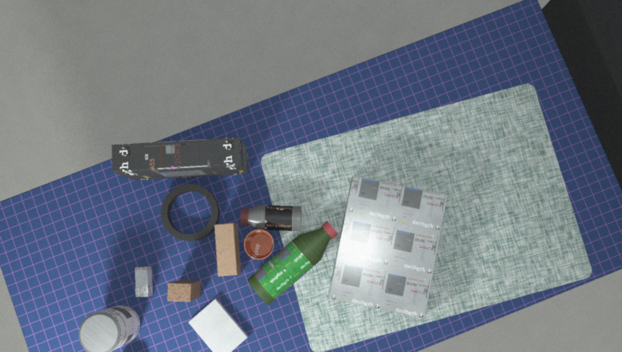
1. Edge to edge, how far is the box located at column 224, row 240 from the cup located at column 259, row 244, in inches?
0.6
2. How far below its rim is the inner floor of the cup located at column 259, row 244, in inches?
1.9
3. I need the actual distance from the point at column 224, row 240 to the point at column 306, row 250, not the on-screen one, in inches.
5.4
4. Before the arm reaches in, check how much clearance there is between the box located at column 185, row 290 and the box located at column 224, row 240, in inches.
1.6
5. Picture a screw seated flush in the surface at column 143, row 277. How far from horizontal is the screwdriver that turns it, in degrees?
88
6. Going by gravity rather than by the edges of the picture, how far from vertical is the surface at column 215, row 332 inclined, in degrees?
90
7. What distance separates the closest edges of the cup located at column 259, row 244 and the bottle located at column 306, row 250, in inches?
0.3
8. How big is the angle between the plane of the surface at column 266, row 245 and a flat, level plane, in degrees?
1
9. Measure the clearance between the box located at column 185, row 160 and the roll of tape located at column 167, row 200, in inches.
0.6
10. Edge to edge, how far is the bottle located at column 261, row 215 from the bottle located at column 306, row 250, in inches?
0.2
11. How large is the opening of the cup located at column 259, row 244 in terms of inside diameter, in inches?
1.9
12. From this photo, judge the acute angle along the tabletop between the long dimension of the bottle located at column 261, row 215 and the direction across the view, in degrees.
2
